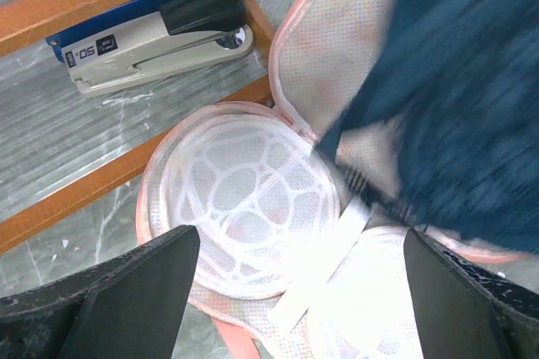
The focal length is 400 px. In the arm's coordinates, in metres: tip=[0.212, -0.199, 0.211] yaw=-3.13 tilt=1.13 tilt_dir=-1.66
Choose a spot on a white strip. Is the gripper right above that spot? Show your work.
White strip: pixel (330, 251)
Spot straight below the gripper: (261, 261)
Error right in the picture ≈ 0.057 m
Error up in the picture ≈ 0.009 m
Picture right, in the arm's axes = (cos(yaw), sin(yaw)) = (cos(-3.13), sin(-3.13)) = (-1.000, -0.012)
Picture up, in the arm's axes = (-sin(yaw), cos(yaw)) = (0.012, -1.000)
Move = error right × picture right + error up × picture up = 0.057 × (-1.000, -0.012) + 0.009 × (0.012, -1.000) = (-0.057, -0.010) m
New position = tip + move = (0.212, -0.199) + (-0.057, -0.010) = (0.155, -0.209) m
Length of the move = √((-0.057)² + (-0.010)²) = 0.058 m
Lined up (within 0.02 m)? 0.058 ≥ 0.02, so no
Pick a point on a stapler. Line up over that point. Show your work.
Stapler: pixel (178, 30)
Spot straight below the gripper: (261, 261)
Error right in the picture ≈ -0.075 m
Error up in the picture ≈ 0.171 m
Picture right, in the arm's axes = (cos(yaw), sin(yaw)) = (cos(-3.13), sin(-3.13)) = (-1.000, -0.012)
Picture up, in the arm's axes = (-sin(yaw), cos(yaw)) = (0.012, -1.000)
Move = error right × picture right + error up × picture up = -0.075 × (-1.000, -0.012) + 0.171 × (0.012, -1.000) = (0.077, -0.170) m
New position = tip + move = (0.212, -0.199) + (0.077, -0.170) = (0.289, -0.369) m
Length of the move = √(0.077² + (-0.170)²) = 0.187 m
Lined up before the move (within 0.02 m)? 0.187 ≥ 0.02, so no
